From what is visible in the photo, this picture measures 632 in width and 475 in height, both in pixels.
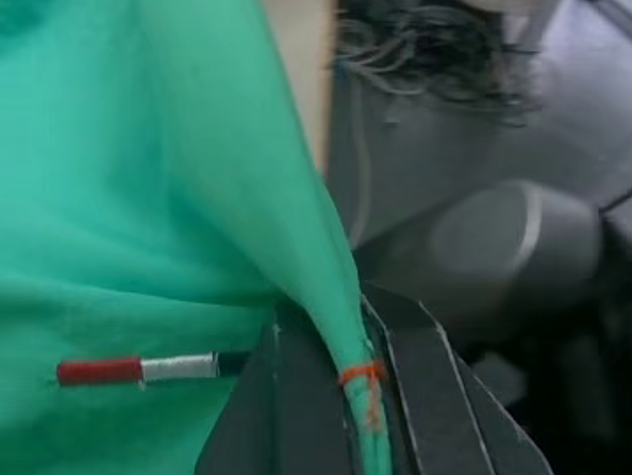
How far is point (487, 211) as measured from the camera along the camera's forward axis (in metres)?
0.398

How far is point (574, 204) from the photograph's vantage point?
1.291ft

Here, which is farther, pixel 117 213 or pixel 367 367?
pixel 117 213

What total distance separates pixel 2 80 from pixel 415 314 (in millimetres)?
147

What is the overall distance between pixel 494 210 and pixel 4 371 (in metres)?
0.334

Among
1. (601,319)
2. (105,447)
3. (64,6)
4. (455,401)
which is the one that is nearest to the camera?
(455,401)

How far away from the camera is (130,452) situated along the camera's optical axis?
0.097 metres

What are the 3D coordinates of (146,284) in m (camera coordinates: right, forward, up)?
(-0.027, 0.108, -0.007)

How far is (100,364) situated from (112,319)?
11 mm

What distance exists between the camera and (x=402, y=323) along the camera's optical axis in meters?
0.076

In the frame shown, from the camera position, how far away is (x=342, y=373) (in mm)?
71

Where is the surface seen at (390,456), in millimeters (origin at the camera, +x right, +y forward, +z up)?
(7, 67, -21)

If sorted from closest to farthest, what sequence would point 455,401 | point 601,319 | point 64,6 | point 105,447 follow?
point 455,401 < point 105,447 < point 64,6 < point 601,319

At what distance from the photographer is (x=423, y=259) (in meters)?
0.407

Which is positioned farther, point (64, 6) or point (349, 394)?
point (64, 6)

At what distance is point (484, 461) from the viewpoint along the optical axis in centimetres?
6.4

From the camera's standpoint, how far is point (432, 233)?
1.358ft

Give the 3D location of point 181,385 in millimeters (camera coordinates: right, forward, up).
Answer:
(-19, 97, -21)

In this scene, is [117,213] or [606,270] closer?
[117,213]

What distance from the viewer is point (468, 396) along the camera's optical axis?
0.069 m

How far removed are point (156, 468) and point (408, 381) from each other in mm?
46

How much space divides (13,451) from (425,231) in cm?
34.6
